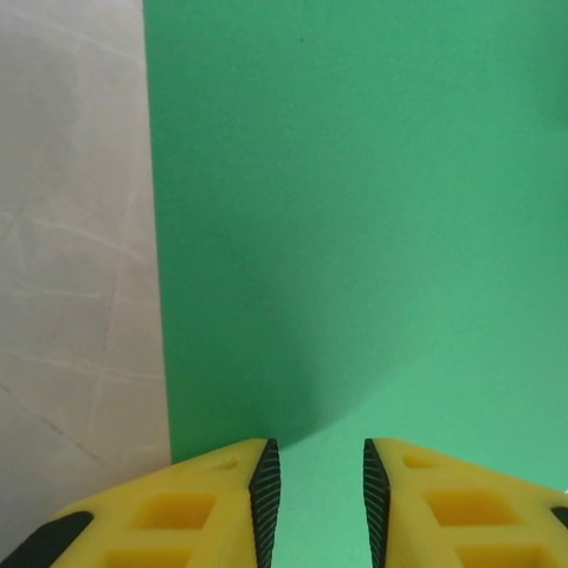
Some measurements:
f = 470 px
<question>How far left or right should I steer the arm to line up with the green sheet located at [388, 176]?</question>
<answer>14 millimeters right.</answer>
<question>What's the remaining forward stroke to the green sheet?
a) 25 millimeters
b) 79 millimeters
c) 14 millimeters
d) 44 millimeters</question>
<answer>a</answer>
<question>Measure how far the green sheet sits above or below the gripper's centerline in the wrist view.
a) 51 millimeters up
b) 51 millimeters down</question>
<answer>a</answer>
